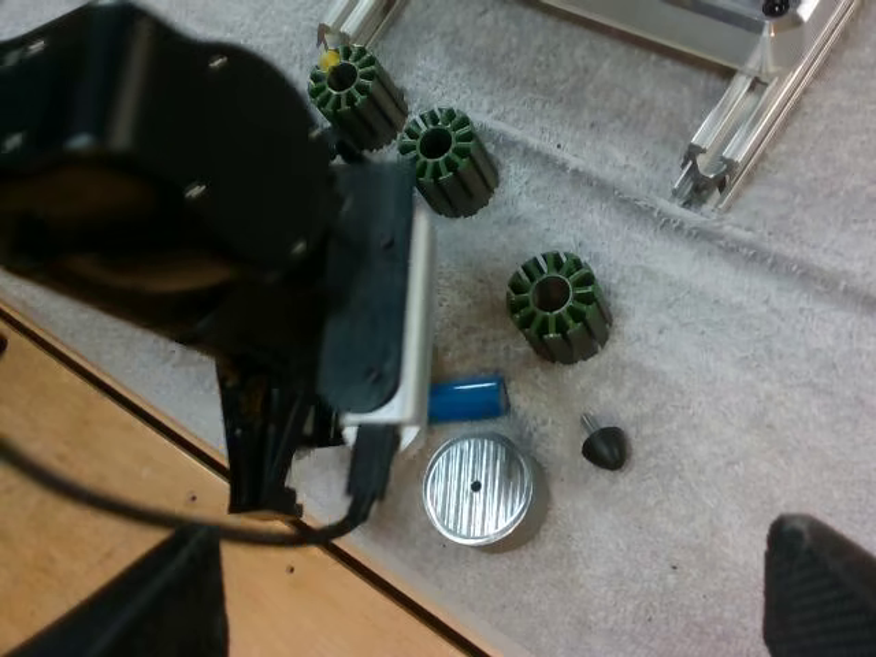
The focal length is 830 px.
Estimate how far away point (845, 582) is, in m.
0.084
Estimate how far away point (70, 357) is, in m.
0.479
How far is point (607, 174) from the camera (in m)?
0.399
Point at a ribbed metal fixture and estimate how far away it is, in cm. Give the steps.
Position in the image: (479, 486)
Edges: (423, 490), (534, 490)
Size in the image = 534 − 423 = 111 px
Real size ≈ 4.7 cm
Depth = focal length × real size ÷ size in the image = 830 × 4.7 ÷ 111 = 35.1 cm
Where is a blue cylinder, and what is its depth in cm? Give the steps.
Position in the image: (479, 397)
Edges: (465, 379), (470, 420)
Size in the image = √((470 − 465)² + (420 − 379)²) = 41 px
Real size ≈ 1.9 cm
Depth = focal length × real size ÷ size in the image = 830 × 1.9 ÷ 41 = 38.5 cm
